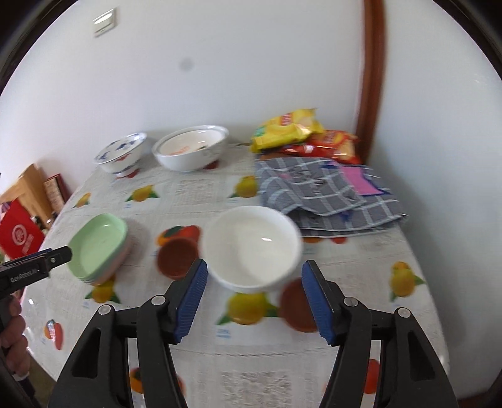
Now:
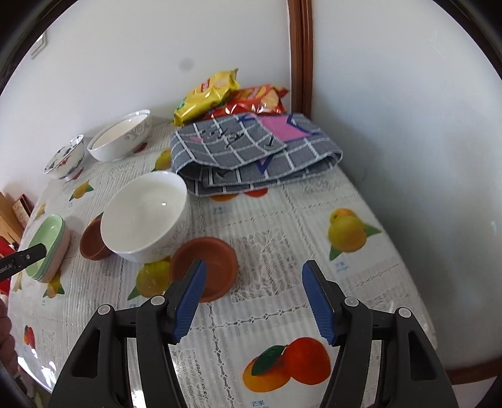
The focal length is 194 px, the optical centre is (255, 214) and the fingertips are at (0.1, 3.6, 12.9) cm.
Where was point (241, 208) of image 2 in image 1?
[326, 252]
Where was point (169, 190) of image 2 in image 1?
[278, 228]
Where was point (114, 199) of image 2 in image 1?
[213, 223]
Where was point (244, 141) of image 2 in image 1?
[328, 188]
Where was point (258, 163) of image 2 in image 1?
[342, 213]
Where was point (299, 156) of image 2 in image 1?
[375, 213]
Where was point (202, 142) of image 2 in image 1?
[292, 182]
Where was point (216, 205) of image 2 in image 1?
[307, 246]
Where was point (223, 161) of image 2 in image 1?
[313, 206]
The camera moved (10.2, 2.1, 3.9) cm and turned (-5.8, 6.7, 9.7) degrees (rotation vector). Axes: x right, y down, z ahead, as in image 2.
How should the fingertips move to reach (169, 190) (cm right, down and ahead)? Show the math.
Same point in image 1: (278, 228)
Lens distortion: small
Without the rotation = (278, 228) rotated by (5.8, -6.7, -9.7) degrees = (256, 206)
Shift in x = 256 - 169 = 87 px
Pixels from centre = 256 - 255 = 1 px
Depth = (focal length * move right - pixels from centre * move ahead) / shift = (194 * 10.2 - 1 * 3.9) / 87 = (1978.8 - 3.9) / 87 = 1974.9 / 87 = 22.7 cm
Right of the camera ~ -10.9 cm
Down from the camera ~ -3.1 cm
Offset = (right, down, depth) - fingertips = (-10.9, -3.1, 22.7) - (0.1, 3.6, 12.9) = (-11.0, -6.7, 9.8) cm
Between the fingers? no
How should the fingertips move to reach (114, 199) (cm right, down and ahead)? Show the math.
Same point in image 1: (213, 223)
Lens distortion: too large to triangulate
Depth ~ 20.7 cm
Right of the camera ~ -18.7 cm
Down from the camera ~ -2.0 cm
Offset = (right, down, depth) - fingertips = (-18.7, -2.0, 20.7) - (0.1, 3.6, 12.9) = (-18.8, -5.6, 7.8) cm
Between the fingers? no
